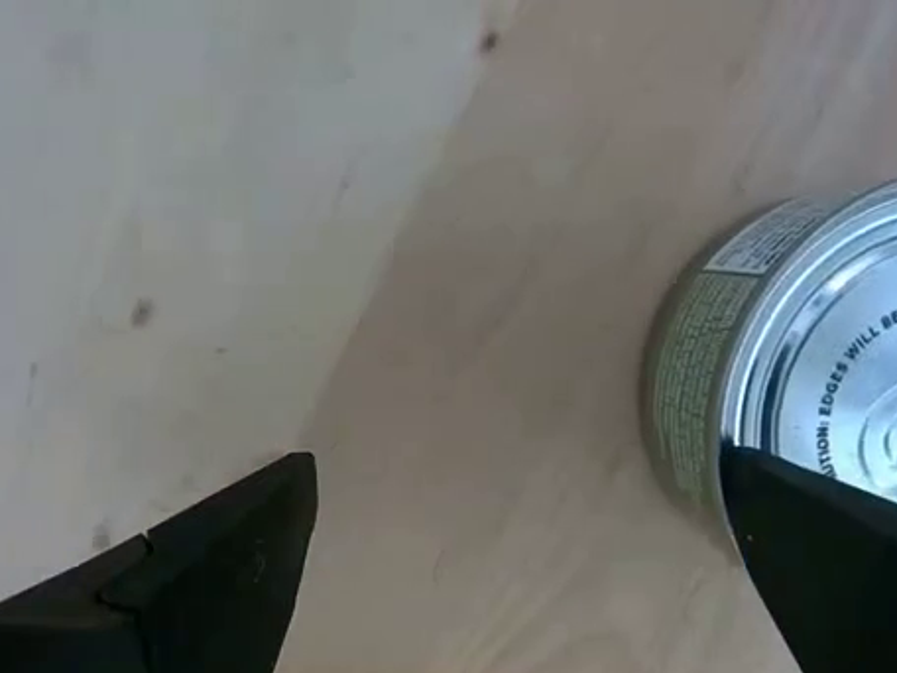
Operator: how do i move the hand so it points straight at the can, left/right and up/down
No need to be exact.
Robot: right: 61 mm and up: 23 mm
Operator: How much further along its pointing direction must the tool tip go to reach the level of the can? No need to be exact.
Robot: 9 mm
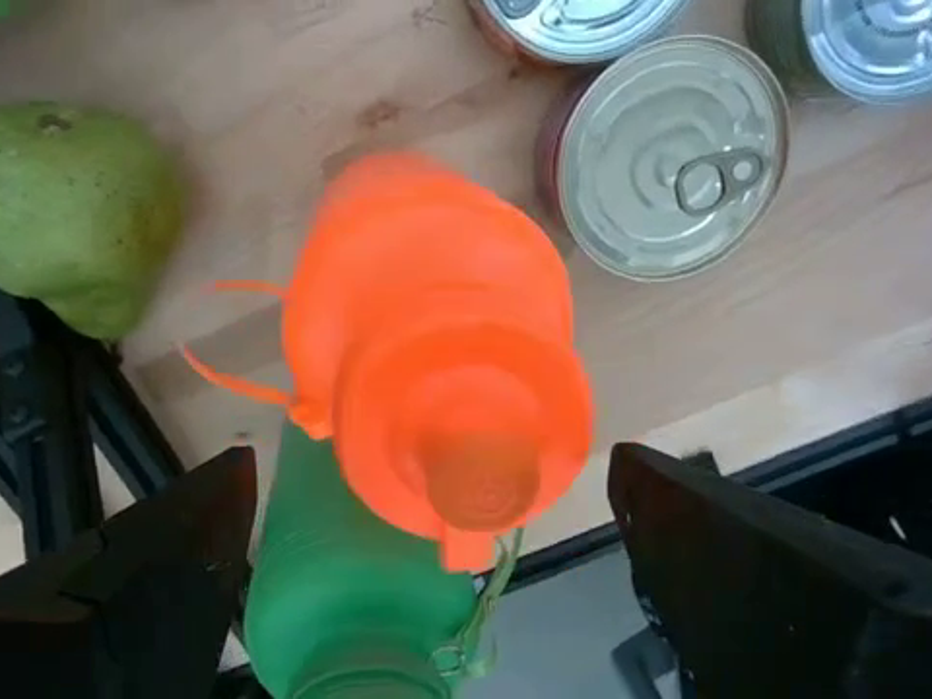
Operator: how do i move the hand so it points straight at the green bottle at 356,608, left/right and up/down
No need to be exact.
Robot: left: 16 mm and down: 71 mm
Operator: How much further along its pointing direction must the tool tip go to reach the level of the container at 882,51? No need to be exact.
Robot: 154 mm
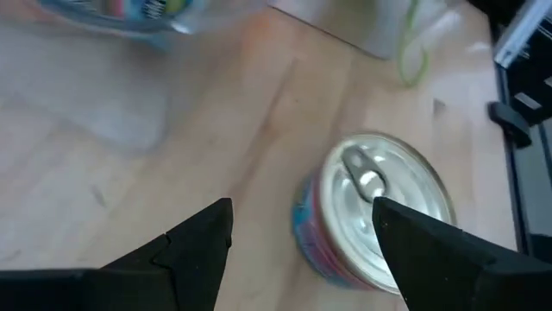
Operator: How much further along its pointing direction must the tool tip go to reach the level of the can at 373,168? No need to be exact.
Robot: 43 mm
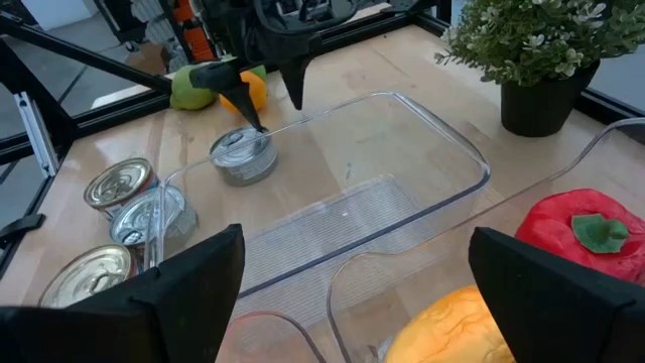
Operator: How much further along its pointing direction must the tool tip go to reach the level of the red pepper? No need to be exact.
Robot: 83 mm
